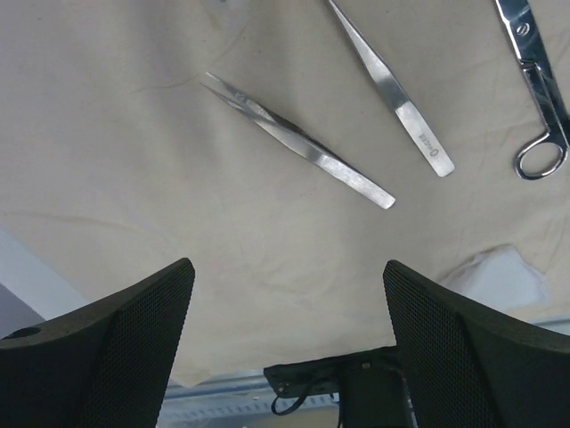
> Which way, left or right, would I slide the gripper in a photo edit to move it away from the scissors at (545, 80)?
left
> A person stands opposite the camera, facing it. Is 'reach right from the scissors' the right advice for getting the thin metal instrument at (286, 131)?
yes
